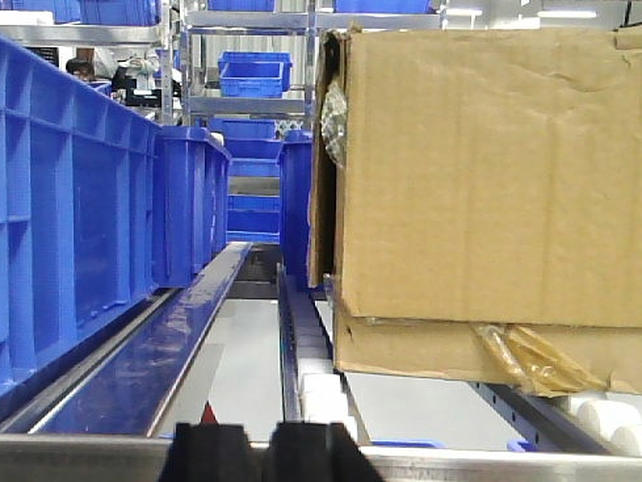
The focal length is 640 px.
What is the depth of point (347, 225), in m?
0.365
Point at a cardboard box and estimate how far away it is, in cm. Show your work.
Position in the image: (508, 172)
Edge pixels: (492, 30), (492, 382)
Size in the image = 382 - 30 = 352 px
Physical size ≈ 19.3 cm
Depth = focal length × physical size / size in the image = 640 × 19.3 / 352 = 35.1 cm
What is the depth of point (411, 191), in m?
0.357
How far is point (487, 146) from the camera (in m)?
0.350
